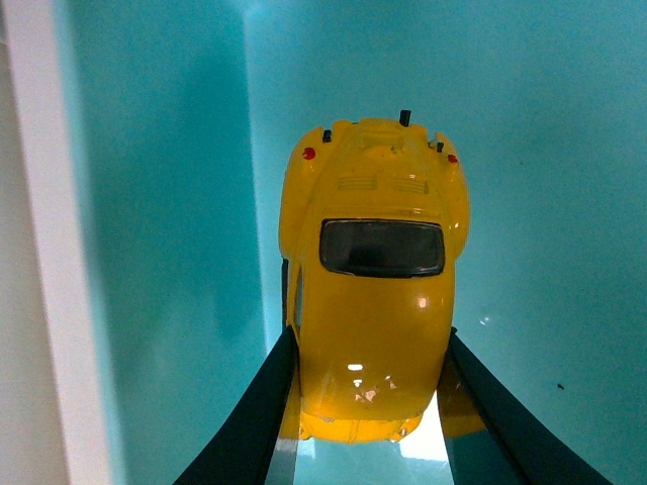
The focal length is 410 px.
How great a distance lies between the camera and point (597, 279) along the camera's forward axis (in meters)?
0.178

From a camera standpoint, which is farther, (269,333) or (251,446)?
(269,333)

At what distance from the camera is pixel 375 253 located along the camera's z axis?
8.3 cm

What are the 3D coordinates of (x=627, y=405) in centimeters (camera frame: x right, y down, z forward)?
(13.9, 7.2, 18.2)

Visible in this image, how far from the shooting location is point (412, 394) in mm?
87

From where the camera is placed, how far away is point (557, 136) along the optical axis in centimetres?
17.5

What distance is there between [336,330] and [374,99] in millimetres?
138

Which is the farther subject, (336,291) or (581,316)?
(581,316)

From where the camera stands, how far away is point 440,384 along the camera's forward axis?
87mm

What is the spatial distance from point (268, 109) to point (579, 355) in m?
0.188

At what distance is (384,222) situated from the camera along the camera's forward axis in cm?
8.4

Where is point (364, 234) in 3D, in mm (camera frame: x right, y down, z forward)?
(9, -3, 84)

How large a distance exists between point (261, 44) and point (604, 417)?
24.0 cm

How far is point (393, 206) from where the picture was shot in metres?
0.084

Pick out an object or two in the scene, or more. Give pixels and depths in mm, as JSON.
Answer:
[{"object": "yellow beetle toy", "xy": [373, 293], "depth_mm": 83}]

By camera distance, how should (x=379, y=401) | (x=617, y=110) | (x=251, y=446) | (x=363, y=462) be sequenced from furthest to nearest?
(x=363, y=462) > (x=617, y=110) > (x=379, y=401) > (x=251, y=446)

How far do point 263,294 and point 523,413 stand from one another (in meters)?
0.152

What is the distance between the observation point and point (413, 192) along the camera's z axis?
3.36 inches
